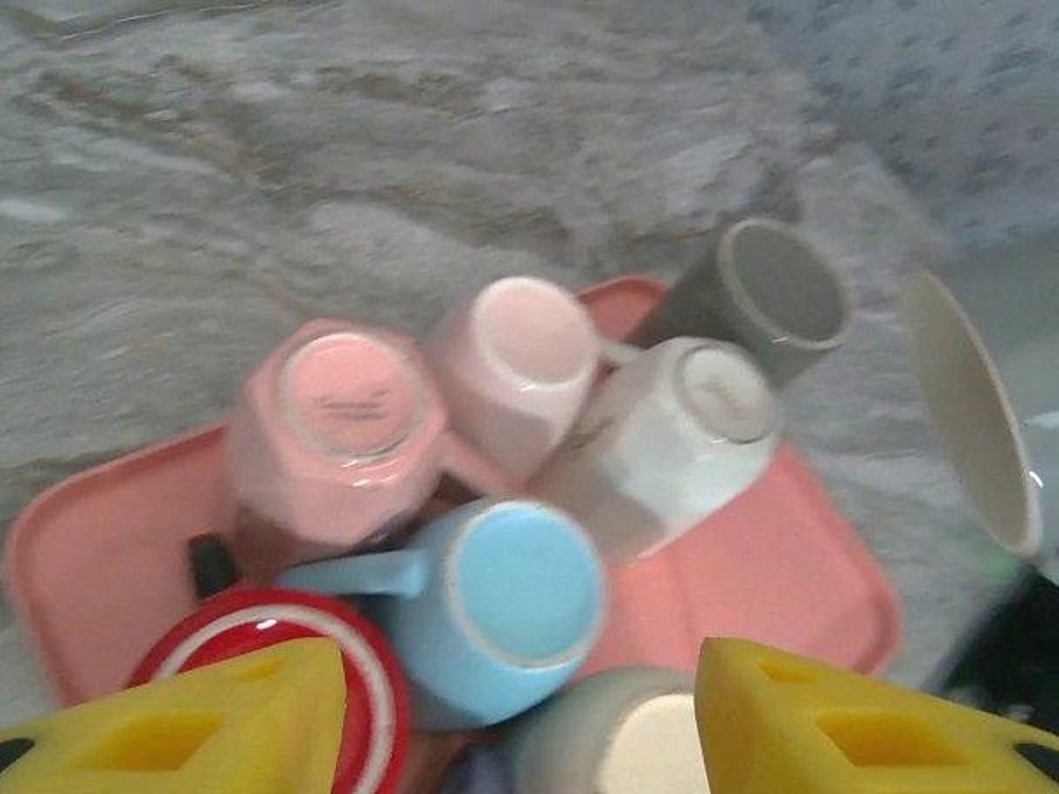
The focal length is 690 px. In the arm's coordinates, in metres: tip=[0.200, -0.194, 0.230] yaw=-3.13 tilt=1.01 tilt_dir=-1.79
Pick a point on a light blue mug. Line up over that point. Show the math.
Light blue mug: at (488, 610)
Spot straight below the gripper: (372, 748)
Offset right in the image ≈ 0.029 m
Offset up in the image ≈ 0.039 m
Image right, in the arm's axes = (cos(yaw), sin(yaw)) = (cos(-3.13), sin(-3.13)) = (-1.000, -0.012)
Image up, in the arm's axes = (-sin(yaw), cos(yaw)) = (0.012, -1.000)
Move = offset right × image right + offset up × image up = 0.029 × (-1.000, -0.012) + 0.039 × (0.012, -1.000) = (-0.029, -0.039) m
Target = tip + move = (0.200, -0.194) + (-0.029, -0.039) = (0.171, -0.233) m
Length of the move = √((-0.029)² + (-0.039)²) = 0.049 m
Lined up before the move (within 0.02 m)? 0.049 ≥ 0.02, so no
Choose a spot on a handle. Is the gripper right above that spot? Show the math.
Handle: at (387, 573)
Spot straight below the gripper: (372, 748)
Offset right in the image ≈ 0.000 m
Offset up in the image ≈ 0.052 m
Image right, in the arm's axes = (cos(yaw), sin(yaw)) = (cos(-3.13), sin(-3.13)) = (-1.000, -0.012)
Image up, in the arm's axes = (-sin(yaw), cos(yaw)) = (0.012, -1.000)
Move = offset right × image right + offset up × image up = 0.000 × (-1.000, -0.012) + 0.052 × (0.012, -1.000) = (0.001, -0.052) m
Target = tip + move = (0.200, -0.194) + (0.001, -0.052) = (0.201, -0.246) m
Length of the move = √(0.001² + (-0.052)²) = 0.052 m
Lined up (within 0.02 m)? 0.052 ≥ 0.02, so no
